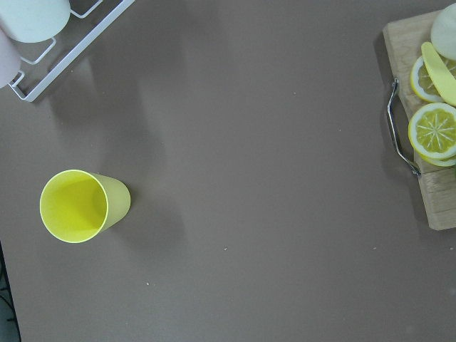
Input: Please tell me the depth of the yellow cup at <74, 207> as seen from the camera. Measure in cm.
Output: About 37.2 centimetres.
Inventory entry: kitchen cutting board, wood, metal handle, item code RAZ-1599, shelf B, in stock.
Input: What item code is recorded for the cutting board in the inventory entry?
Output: RAZ-1599
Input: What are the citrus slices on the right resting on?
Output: A wooden board
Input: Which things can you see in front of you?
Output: I can see a yellow cup, a wooden board with a metal handle, citrus slices, a yellow utensil-like object, and part of a white rack holding pale items on a grey surface.
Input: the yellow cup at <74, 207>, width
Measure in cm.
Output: About 8.7 centimetres.
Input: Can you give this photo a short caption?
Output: Tabletop with cup and citrus slices
